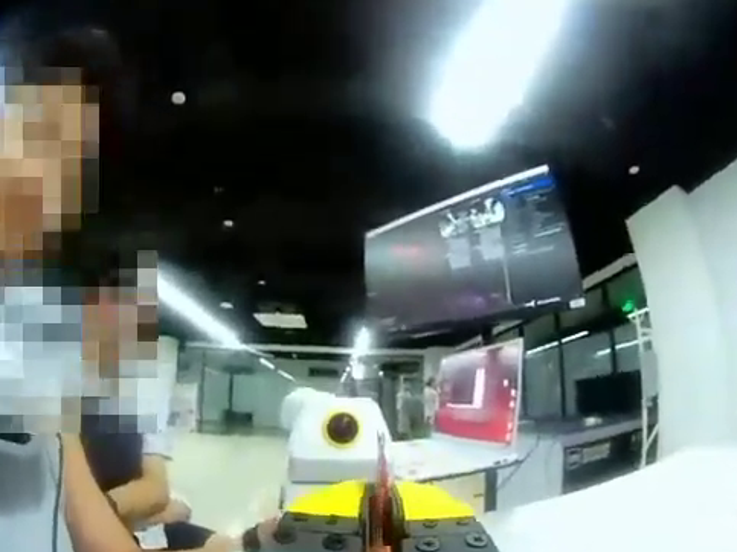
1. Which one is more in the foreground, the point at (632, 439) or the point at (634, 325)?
the point at (632, 439)
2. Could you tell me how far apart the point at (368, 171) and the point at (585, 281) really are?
307 centimetres
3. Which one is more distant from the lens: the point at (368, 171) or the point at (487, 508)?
the point at (368, 171)
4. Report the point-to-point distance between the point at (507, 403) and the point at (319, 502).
61 centimetres
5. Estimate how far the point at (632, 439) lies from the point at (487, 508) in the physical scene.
209 centimetres
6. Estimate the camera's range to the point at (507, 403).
58 centimetres
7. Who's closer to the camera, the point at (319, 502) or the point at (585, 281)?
the point at (319, 502)
